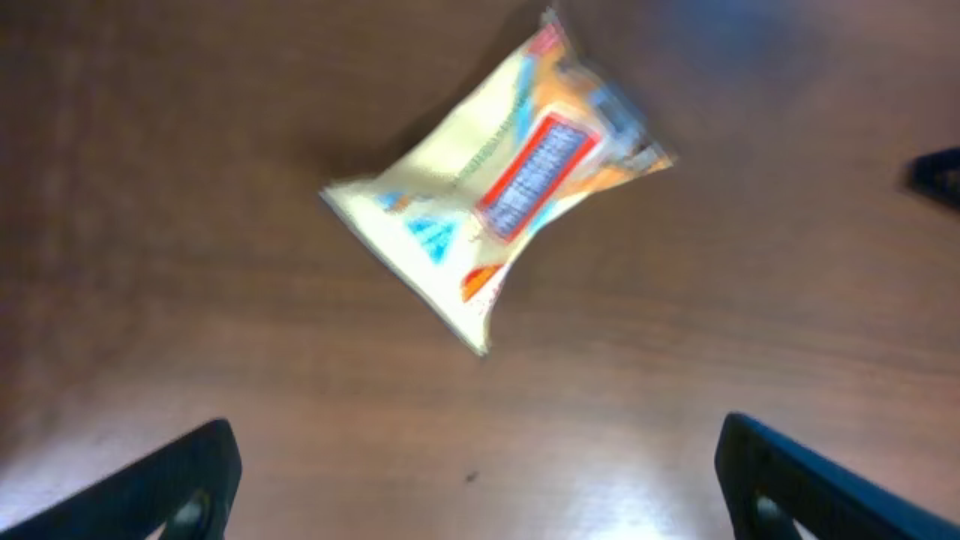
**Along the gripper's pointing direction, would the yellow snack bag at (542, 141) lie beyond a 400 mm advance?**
No.

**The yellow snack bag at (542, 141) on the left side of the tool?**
No.

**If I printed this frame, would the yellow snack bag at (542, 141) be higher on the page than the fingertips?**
Yes.

